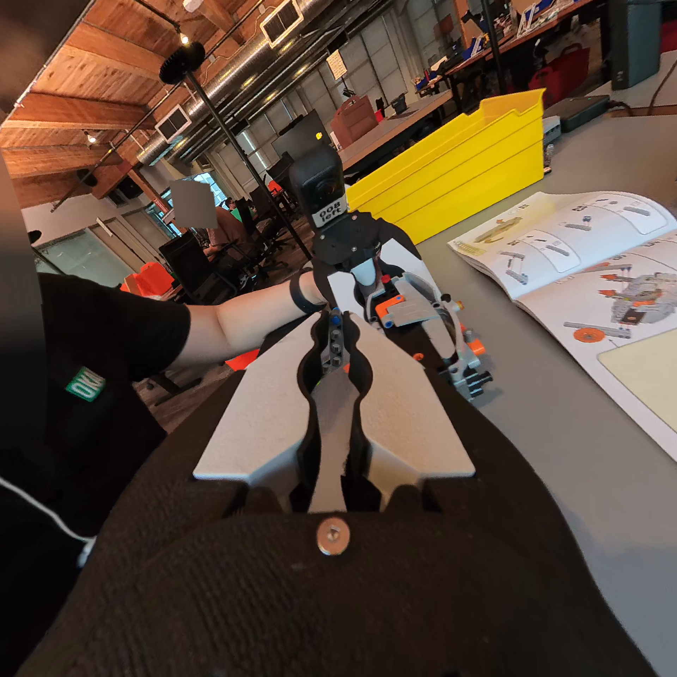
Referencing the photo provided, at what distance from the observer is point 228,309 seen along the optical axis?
0.47 m

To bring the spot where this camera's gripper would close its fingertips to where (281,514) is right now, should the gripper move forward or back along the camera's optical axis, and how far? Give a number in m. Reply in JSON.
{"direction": "back", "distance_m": 0.100}

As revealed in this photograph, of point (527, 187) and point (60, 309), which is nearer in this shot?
point (60, 309)

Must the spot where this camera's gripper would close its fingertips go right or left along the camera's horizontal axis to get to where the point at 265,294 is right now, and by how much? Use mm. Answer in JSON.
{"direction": "left", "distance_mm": 113}

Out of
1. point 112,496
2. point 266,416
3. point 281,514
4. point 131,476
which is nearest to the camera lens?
point 281,514

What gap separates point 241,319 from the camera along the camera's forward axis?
45.5 cm

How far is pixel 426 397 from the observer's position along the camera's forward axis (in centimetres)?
8.4

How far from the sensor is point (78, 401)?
297 millimetres

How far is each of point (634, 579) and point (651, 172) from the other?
36.5cm

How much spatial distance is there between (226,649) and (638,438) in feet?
0.65

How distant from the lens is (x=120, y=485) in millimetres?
293

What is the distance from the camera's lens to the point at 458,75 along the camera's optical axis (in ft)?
13.62

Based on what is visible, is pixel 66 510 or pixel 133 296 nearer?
pixel 66 510

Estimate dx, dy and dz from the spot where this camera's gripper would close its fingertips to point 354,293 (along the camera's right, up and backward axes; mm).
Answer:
(17, 30, -121)

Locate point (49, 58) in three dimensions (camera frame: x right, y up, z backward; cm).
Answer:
(-227.5, 220.5, -223.3)

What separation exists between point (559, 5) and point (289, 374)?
12.210 ft

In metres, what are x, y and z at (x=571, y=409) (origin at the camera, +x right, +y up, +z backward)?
(0.139, -0.042, -0.169)

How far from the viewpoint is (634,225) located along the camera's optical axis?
22.9 cm

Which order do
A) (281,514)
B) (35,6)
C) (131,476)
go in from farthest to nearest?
(35,6) > (131,476) > (281,514)

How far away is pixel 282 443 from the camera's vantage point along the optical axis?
0.07 metres

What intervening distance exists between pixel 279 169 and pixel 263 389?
214.4cm

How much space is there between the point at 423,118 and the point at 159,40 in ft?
17.43

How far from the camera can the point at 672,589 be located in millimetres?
107

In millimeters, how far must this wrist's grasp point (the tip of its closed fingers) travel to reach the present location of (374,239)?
167

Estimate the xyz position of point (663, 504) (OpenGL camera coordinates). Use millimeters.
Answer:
(141, -72, -124)

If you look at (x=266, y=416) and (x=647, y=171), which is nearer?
(x=266, y=416)

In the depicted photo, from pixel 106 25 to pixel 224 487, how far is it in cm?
593.7
